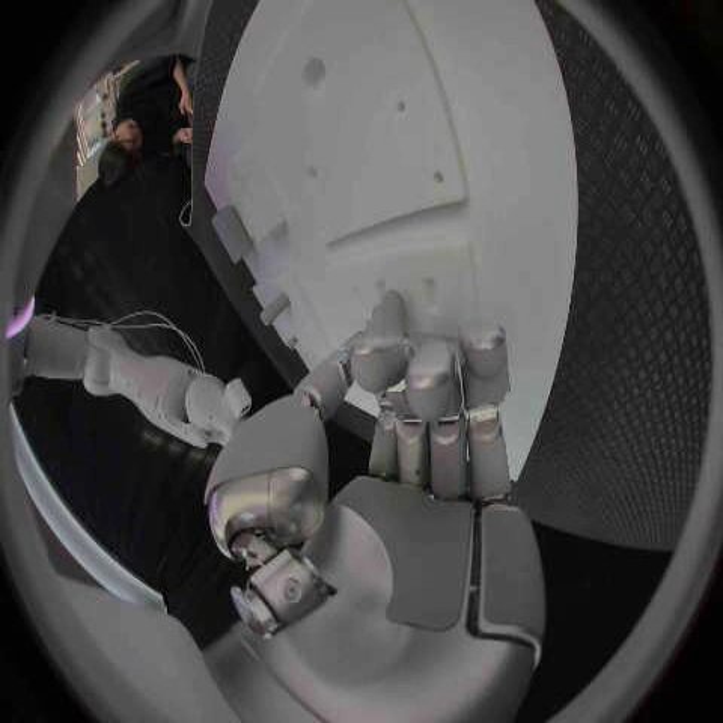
Q1. Distance from camera: which is greater, point [419, 292] or point [439, 241]?
A1. point [419, 292]

Q2. distance camera point [535, 234]
(in mm)
A2. 62 millimeters

Q3. depth from camera for point [472, 298]
(in mm)
A3. 99 millimeters

Q4. So is point [470, 253] further from the camera than 60 millimeters, would you say? (Y/N)
A4. Y

